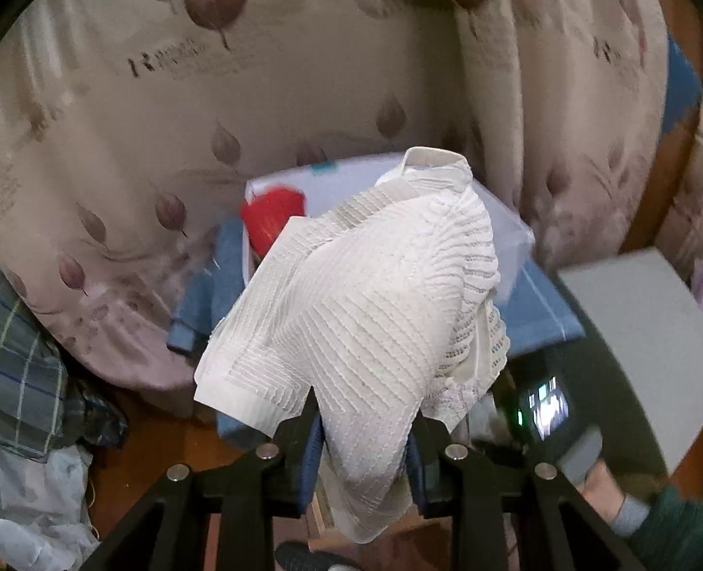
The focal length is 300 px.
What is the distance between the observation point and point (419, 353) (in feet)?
0.317

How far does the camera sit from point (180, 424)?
2.371 feet

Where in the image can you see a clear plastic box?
[507, 230]

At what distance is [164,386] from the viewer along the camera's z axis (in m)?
0.568

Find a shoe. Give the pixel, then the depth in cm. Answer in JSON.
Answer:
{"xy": [312, 566], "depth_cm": 41.3}

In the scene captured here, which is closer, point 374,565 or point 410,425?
point 410,425

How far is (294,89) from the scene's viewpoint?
0.400 meters

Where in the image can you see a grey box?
[645, 346]

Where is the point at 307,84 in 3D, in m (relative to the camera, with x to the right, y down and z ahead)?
(-0.071, -0.320, 0.397)

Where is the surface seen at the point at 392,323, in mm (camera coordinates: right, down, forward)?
(14, 12, 99)

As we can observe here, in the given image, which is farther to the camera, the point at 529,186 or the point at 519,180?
the point at 529,186

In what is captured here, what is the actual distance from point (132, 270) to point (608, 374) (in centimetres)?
84.7

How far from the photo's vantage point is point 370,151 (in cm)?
52.2

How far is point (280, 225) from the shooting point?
0.917ft

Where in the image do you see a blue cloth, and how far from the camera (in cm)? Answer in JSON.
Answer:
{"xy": [541, 312], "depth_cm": 33.4}

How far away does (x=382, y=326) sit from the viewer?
0.098 metres

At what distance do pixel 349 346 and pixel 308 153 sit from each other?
491 millimetres

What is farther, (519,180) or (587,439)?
(519,180)

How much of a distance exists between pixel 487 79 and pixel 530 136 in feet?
0.601

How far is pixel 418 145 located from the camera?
1.718 feet

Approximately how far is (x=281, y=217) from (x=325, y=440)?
0.230 meters
